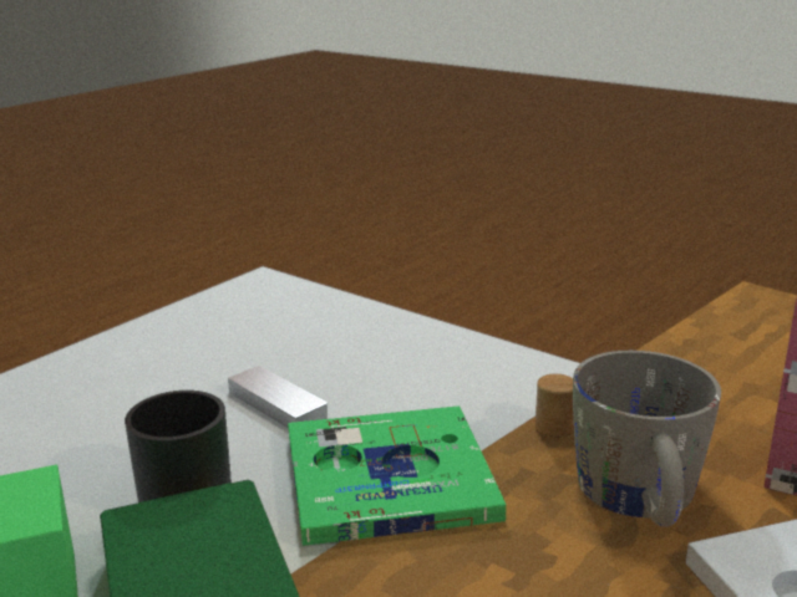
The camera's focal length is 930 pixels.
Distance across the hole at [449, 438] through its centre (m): 0.01
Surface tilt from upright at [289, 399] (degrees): 90
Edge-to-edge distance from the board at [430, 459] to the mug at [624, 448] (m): 0.05
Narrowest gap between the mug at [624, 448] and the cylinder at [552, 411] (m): 0.02
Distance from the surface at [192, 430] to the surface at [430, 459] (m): 0.13
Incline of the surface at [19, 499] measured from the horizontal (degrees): 0
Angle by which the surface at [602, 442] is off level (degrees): 85
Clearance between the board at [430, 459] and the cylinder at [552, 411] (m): 0.04
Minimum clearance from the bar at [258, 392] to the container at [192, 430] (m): 0.06
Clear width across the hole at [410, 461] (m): 0.03
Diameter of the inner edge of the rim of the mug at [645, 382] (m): 0.07
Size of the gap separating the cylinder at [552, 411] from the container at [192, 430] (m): 0.18
